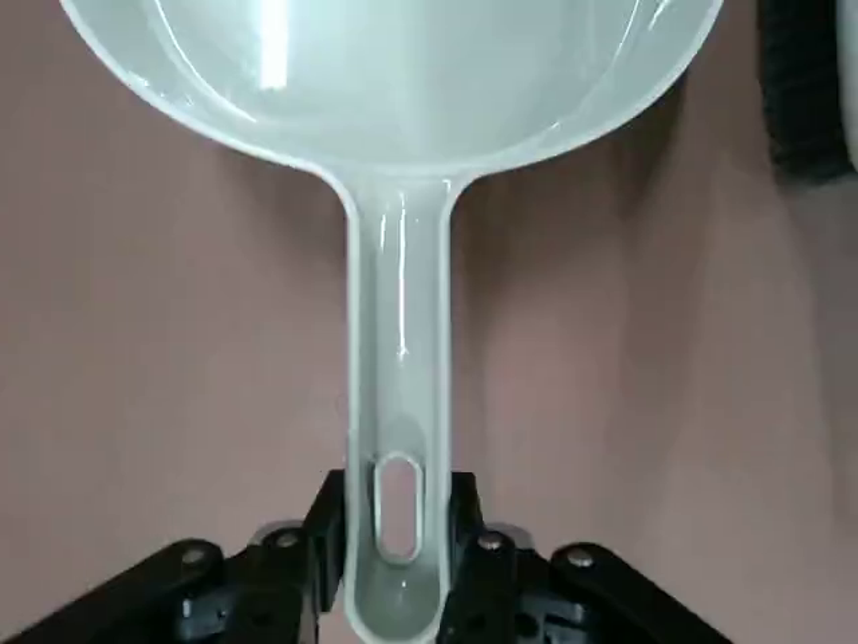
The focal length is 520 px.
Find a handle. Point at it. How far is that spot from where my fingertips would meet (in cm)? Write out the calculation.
Where the fingertips would meet: pixel (403, 498), depth ~ 15.6 cm
Handle: pixel (397, 215), depth ~ 15.1 cm
Ahead = object depth - fingertip depth = 15.1 - 15.6 = -0.5 cm
Right of the fingertips ~ -0.2 cm
Down from the fingertips ~ -8.4 cm
Total distance = sqrt(ahead**2 + right**2 + down**2) = sqrt((-0.5)**2 + (-0.2)**2 + (-8.4)**2) = 8.4 cm
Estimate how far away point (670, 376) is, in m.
0.259
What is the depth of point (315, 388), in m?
0.263
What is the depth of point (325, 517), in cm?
12.1
